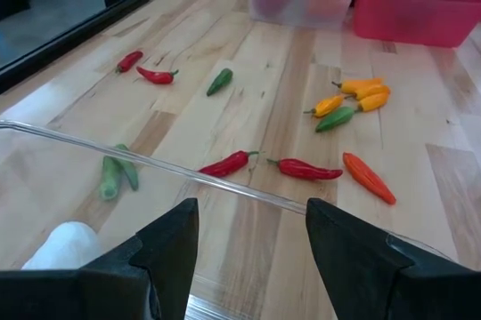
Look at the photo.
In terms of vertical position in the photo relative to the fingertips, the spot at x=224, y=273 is further down.
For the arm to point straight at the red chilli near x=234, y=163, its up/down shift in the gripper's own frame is 3 cm down.
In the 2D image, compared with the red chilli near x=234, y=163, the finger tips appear lower.
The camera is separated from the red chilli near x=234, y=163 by 26 cm.
